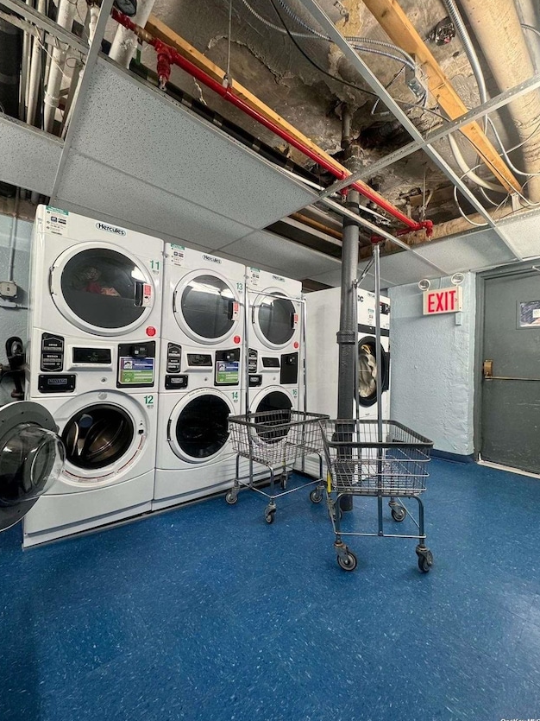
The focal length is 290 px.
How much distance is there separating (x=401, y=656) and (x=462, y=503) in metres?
1.66

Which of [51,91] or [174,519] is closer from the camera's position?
[51,91]

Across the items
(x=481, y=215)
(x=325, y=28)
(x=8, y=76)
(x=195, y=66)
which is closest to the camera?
(x=325, y=28)

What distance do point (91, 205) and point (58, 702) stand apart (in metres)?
2.84

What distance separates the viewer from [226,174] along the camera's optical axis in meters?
1.88

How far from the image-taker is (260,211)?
2326 mm

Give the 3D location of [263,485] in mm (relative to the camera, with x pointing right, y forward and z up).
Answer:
(-60, 2675, -1137)

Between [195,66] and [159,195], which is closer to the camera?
[195,66]

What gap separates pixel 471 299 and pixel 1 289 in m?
4.71

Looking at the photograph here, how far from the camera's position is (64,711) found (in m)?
0.93

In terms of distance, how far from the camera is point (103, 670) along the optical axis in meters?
1.05

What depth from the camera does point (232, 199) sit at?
7.14 ft

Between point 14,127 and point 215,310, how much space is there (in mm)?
1479

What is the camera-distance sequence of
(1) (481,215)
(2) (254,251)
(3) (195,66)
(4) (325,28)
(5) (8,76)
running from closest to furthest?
(4) (325,28) → (3) (195,66) → (5) (8,76) → (1) (481,215) → (2) (254,251)

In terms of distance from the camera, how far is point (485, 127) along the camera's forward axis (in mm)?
1693

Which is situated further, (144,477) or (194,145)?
(144,477)

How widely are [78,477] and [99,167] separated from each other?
6.42 feet

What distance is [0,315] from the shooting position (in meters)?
2.37

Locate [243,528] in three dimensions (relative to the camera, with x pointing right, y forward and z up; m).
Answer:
(-0.18, 1.96, -1.12)

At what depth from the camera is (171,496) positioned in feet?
7.00

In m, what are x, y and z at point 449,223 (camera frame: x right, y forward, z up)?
(1.64, 2.66, 1.26)

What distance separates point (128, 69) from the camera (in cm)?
123

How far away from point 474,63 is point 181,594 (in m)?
2.69
